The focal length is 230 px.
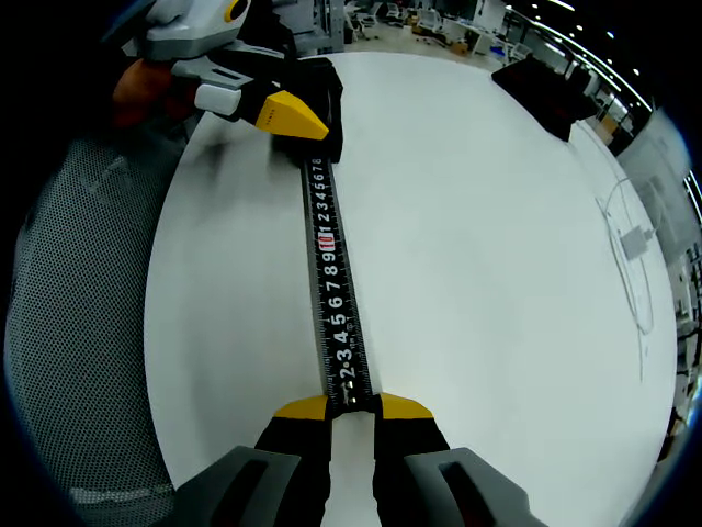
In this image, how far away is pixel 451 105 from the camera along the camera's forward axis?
20.6 cm

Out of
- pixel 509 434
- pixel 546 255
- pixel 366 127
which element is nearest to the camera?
pixel 509 434

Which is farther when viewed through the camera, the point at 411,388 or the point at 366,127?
the point at 366,127

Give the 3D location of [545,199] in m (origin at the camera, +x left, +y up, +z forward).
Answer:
(-0.196, 0.082, 0.166)

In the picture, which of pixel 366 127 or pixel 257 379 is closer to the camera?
pixel 257 379

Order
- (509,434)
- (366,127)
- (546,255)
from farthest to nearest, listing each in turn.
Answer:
(366,127) → (546,255) → (509,434)

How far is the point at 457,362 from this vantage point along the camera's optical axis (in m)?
0.126

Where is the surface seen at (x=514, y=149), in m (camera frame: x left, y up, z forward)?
(-0.184, 0.147, 0.186)

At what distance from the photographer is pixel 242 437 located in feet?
0.365

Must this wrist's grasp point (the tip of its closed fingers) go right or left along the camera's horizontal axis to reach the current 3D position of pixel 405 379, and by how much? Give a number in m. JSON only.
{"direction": "right", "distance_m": 0.026}

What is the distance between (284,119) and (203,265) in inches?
4.68

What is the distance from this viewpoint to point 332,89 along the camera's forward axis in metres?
0.142

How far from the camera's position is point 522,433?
0.107 metres

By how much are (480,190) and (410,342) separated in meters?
0.138

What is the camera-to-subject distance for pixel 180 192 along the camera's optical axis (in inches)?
6.73

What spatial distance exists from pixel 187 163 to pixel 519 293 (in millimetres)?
339

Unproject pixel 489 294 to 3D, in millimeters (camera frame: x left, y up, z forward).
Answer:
(-93, -10, 139)

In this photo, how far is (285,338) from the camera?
0.132 m

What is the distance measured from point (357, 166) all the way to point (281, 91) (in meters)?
0.085

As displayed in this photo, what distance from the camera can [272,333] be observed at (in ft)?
0.436

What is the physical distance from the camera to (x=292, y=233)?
15.3cm

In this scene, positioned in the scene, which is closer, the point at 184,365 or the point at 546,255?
the point at 184,365

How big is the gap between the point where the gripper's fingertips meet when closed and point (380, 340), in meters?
0.029

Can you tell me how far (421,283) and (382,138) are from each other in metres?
0.137

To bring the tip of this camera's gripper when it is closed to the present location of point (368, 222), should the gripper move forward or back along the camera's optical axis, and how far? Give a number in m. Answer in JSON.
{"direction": "forward", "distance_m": 0.029}

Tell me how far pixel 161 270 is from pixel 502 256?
10.71 inches

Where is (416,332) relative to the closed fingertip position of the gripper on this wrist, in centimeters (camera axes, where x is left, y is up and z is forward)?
(-3.4, 3.0, 0.7)
